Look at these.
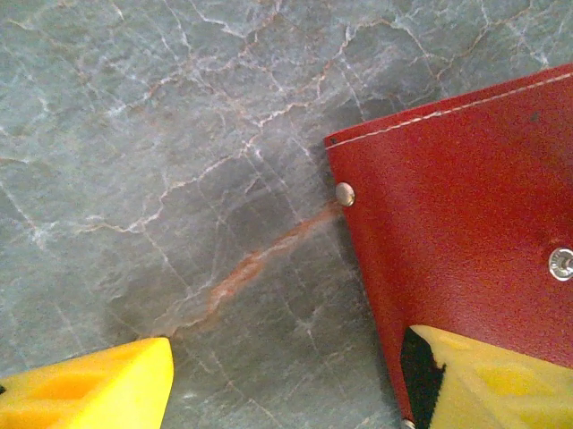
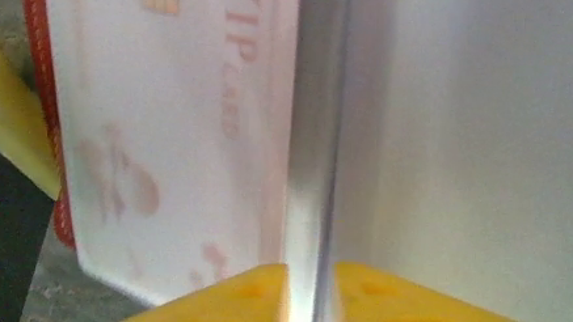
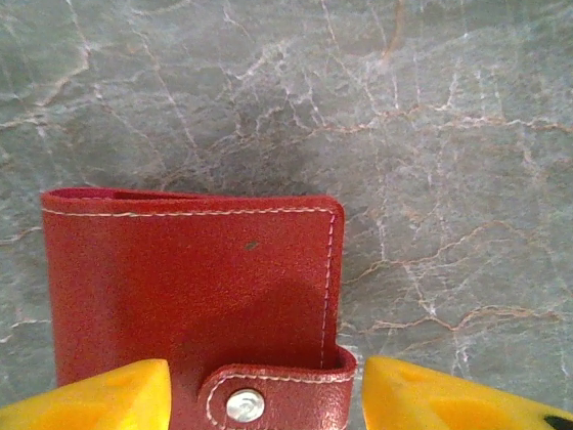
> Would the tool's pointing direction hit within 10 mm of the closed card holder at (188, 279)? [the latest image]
No
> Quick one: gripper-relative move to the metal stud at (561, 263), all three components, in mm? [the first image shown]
Right 75 mm, then up 18 mm, then forward 13 mm
